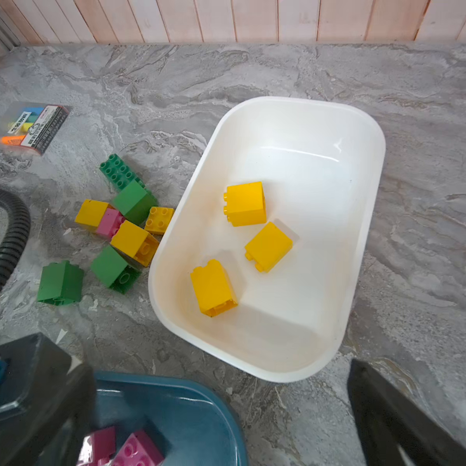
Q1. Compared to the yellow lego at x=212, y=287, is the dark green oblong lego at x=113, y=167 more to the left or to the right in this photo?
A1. left

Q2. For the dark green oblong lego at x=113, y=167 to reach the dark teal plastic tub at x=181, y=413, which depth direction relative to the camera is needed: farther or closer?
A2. closer

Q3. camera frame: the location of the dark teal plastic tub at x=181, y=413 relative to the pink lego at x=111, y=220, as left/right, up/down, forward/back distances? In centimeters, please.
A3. right by 9.5 cm, down by 16.8 cm and back by 7.5 cm

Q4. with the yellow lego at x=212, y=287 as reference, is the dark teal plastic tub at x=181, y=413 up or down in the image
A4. down

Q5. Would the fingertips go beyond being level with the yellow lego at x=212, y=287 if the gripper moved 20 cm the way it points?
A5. yes

